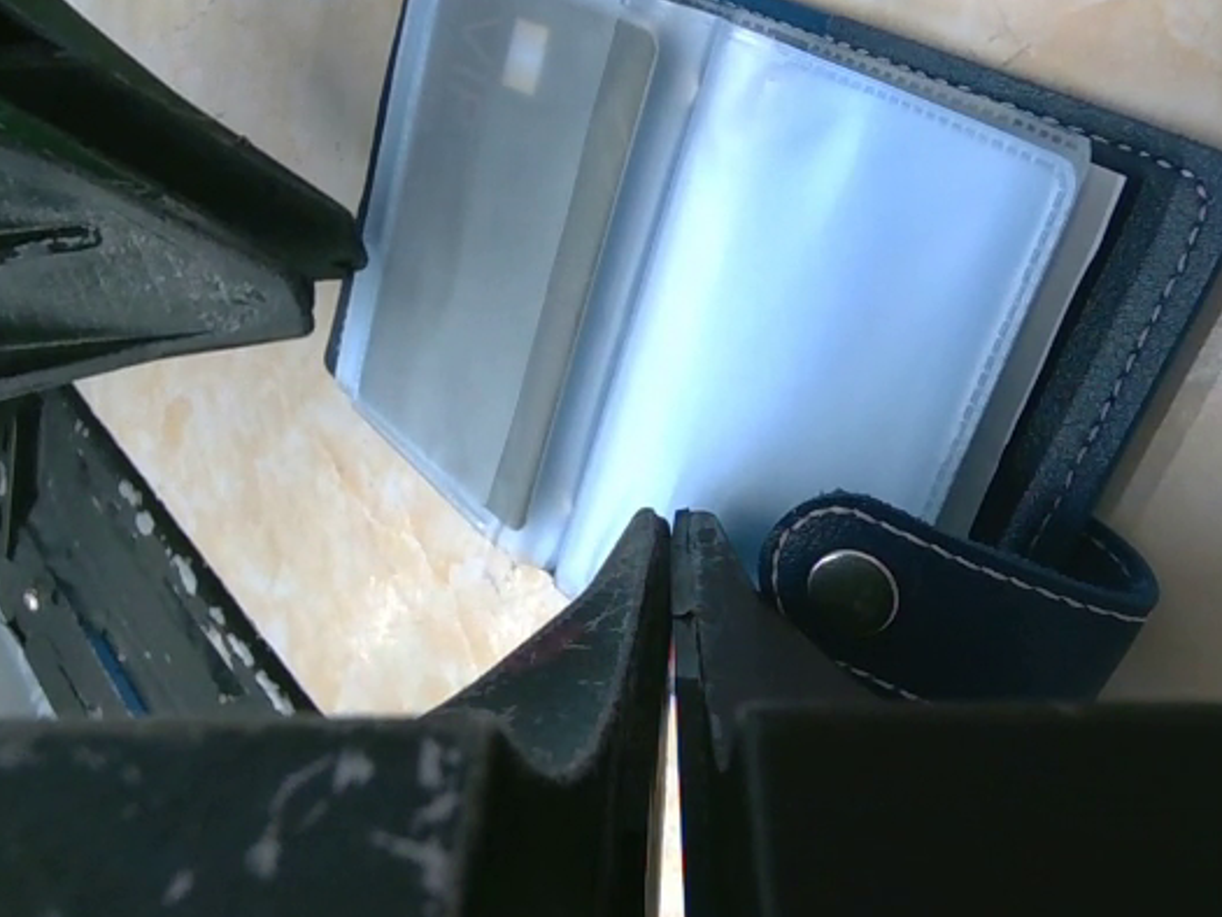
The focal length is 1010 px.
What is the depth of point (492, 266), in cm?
17.4
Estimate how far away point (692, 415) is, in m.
0.149
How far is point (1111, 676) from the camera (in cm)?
11.7
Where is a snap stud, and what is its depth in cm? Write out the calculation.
Position in the image: (853, 585)
Opposite edges: (808, 595), (897, 595)
Apparent size = 897 − 808 = 89 px
Actual size ≈ 1.1 cm
Distance = focal length × actual size ÷ apparent size = 1010 × 1.1 ÷ 89 = 12.5 cm
